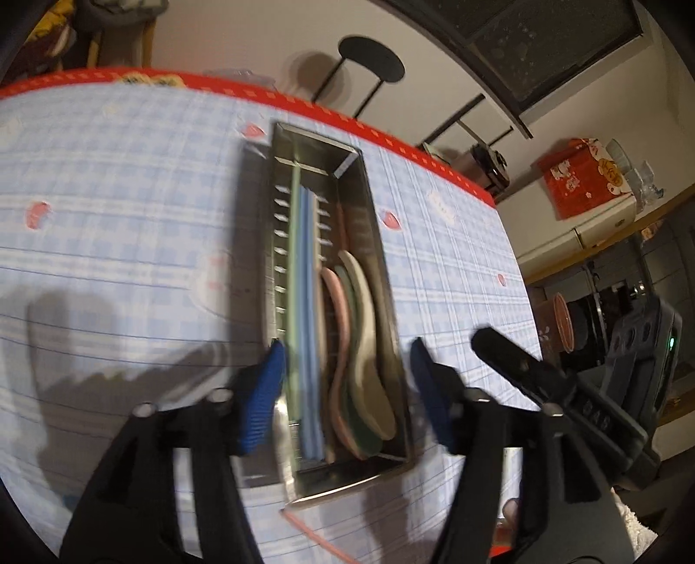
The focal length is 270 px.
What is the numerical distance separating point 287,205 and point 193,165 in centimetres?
9.4

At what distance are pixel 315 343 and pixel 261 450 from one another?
0.087 meters

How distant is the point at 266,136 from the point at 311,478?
0.306 metres

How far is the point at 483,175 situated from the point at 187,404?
4.322 feet

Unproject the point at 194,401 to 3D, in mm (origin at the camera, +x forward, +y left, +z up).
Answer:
(133, 95, -76)

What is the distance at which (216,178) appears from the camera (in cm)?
19.6

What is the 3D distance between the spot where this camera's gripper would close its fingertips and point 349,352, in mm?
54

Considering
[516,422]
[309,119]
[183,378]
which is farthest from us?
[309,119]

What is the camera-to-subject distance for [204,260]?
0.170m

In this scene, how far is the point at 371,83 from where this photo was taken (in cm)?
91.2

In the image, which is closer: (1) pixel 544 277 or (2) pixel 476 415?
(2) pixel 476 415

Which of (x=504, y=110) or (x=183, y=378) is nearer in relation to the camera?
(x=183, y=378)

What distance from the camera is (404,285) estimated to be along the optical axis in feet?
0.895

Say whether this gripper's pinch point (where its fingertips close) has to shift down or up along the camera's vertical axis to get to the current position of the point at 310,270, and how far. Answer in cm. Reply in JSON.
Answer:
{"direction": "up", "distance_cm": 4.1}

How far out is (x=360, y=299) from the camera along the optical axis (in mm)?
195

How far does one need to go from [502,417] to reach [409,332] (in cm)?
19.1

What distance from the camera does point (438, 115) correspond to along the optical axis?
1.112 m

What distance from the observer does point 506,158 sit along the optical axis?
1.422m

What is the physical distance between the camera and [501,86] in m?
1.010

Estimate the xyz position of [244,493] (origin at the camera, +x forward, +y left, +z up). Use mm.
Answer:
(123, 67, -140)

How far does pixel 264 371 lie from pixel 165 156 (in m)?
0.205

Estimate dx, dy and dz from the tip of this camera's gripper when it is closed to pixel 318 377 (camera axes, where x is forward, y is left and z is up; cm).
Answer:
(4.9, 2.1, -3.5)

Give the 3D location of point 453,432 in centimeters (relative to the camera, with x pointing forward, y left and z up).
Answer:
(6.9, -3.3, -4.8)

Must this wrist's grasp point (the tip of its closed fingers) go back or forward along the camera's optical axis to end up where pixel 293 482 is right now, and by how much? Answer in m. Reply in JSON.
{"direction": "back", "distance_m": 0.019}

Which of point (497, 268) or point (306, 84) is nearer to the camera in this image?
point (497, 268)

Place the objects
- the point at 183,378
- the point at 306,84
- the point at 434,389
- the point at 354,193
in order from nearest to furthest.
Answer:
1. the point at 434,389
2. the point at 183,378
3. the point at 354,193
4. the point at 306,84

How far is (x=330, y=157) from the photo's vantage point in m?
0.252
